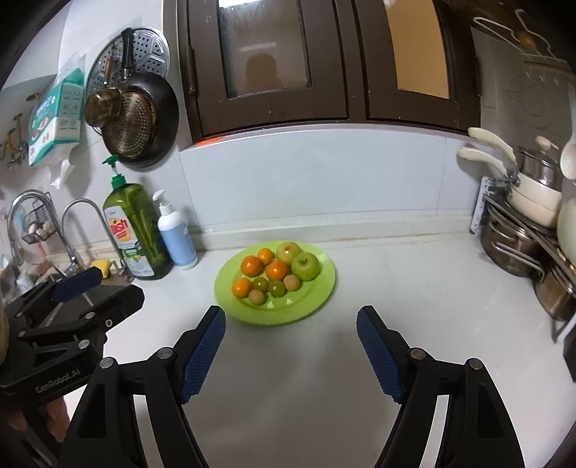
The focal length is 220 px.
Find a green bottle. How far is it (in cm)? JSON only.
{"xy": [130, 215], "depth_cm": 35.6}
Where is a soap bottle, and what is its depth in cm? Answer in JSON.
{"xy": [172, 226], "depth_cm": 40.7}
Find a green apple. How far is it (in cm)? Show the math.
Pixel: (305, 265)
Endpoints: (295, 257), (316, 275)
Apparent size = sqrt((316 - 295)^2 + (275 - 257)^2) = 28 px
Physical size: about 4.8 cm
Distance from the camera = focal length * physical size / apparent size = 220 * 4.8 / 28 = 37.7 cm
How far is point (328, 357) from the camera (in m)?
0.27
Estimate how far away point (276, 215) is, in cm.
49.1
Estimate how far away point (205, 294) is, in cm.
40.0
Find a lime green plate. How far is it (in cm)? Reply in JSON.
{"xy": [297, 304], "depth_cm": 34.7}
